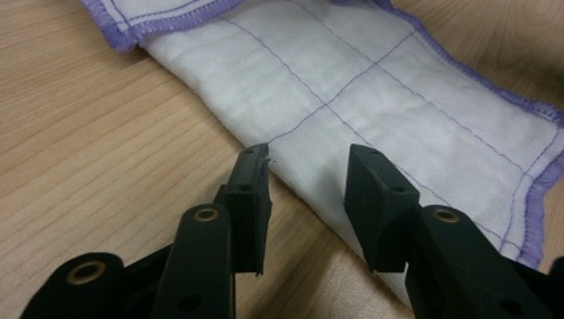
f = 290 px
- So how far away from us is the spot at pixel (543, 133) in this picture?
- 0.146 m
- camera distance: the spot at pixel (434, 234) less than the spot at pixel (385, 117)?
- Yes
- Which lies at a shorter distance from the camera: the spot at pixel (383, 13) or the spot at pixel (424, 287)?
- The spot at pixel (424, 287)
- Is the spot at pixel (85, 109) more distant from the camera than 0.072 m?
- Yes
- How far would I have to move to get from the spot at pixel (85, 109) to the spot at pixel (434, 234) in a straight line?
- 0.135 m
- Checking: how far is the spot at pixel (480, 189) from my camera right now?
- 0.124 m
